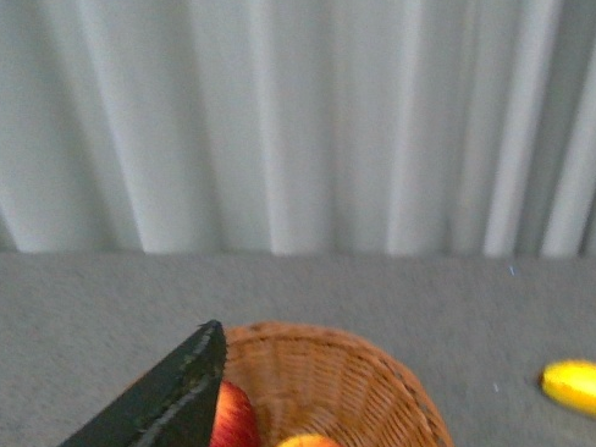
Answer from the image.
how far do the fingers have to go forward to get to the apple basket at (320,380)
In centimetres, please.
about 20 centimetres
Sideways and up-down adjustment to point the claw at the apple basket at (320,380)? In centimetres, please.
left by 5 centimetres, then down by 23 centimetres
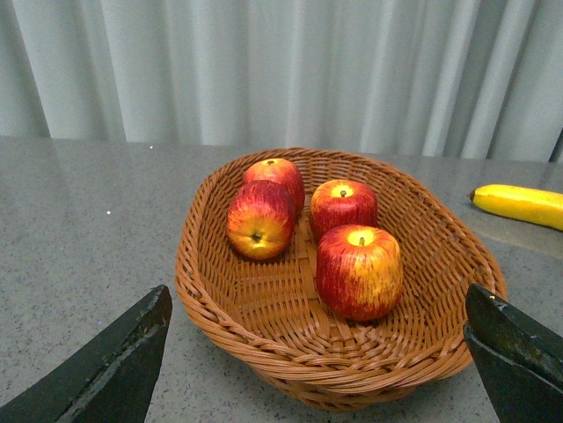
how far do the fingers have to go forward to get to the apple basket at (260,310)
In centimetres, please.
about 13 centimetres
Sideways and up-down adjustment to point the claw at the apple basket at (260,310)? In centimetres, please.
left by 3 centimetres, then down by 14 centimetres
